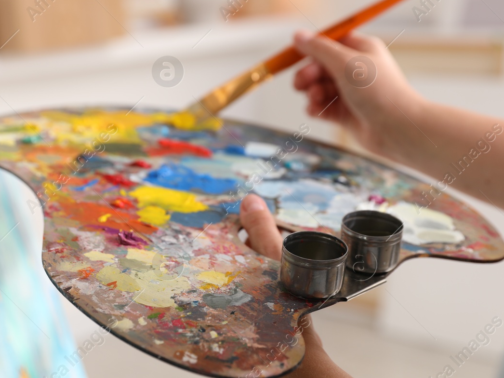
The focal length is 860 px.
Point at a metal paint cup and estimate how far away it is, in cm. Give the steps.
Position in the image: (313, 264)
Edge pixels: (310, 231), (315, 298)
Apparent span = √((315 - 310)² + (298 - 231)²) = 67 px
Real span ≈ 3.2 cm
Distance from the camera = focal length · real span / apparent span = 860 · 3.2 / 67 = 41.1 cm
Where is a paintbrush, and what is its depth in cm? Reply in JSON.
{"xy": [287, 60], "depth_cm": 63.1}
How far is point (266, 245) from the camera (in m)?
0.46
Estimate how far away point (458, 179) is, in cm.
58.0
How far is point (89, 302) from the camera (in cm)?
40.1
